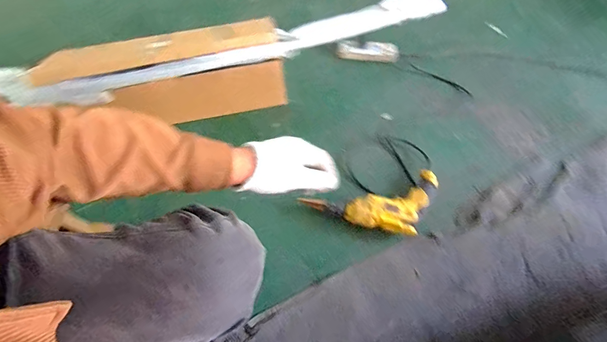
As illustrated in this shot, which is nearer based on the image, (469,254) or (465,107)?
(469,254)

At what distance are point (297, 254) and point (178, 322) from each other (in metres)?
0.478

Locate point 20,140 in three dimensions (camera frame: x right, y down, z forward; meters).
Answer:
(-0.254, -0.027, 0.293)

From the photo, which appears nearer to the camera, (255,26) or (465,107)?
(255,26)

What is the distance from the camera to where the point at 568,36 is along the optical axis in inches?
47.71

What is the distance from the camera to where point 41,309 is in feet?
0.737

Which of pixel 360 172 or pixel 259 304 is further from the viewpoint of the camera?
pixel 360 172

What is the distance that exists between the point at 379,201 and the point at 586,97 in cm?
68.8

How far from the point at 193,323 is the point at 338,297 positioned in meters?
0.482

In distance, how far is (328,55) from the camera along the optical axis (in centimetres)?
104.8

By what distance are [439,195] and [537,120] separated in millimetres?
361

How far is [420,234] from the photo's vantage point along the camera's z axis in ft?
2.588

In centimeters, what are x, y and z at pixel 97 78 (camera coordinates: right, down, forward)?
(-45.2, -20.3, 71.9)

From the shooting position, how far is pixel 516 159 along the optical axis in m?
0.858

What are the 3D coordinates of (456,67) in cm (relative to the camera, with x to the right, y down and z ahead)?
(46.0, -31.1, 97.0)

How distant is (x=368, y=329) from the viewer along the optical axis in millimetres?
702

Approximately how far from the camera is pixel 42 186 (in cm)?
31.4

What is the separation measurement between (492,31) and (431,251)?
709mm

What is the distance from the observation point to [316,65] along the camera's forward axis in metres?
1.024

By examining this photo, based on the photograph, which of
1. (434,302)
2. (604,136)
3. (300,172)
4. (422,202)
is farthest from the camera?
(604,136)

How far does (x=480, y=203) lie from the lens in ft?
2.698

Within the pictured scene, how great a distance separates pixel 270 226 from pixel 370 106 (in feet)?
1.511

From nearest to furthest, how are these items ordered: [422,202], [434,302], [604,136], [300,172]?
[300,172] → [434,302] → [422,202] → [604,136]
